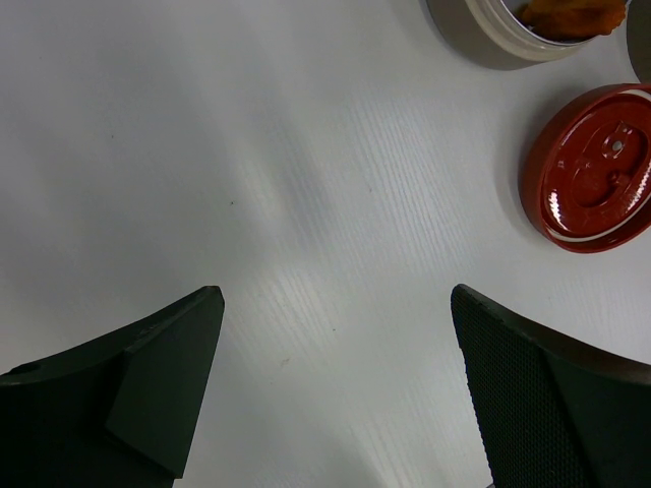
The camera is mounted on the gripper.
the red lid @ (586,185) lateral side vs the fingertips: right
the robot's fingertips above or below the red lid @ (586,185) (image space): below
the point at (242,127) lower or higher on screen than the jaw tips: higher
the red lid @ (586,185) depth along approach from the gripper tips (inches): 5
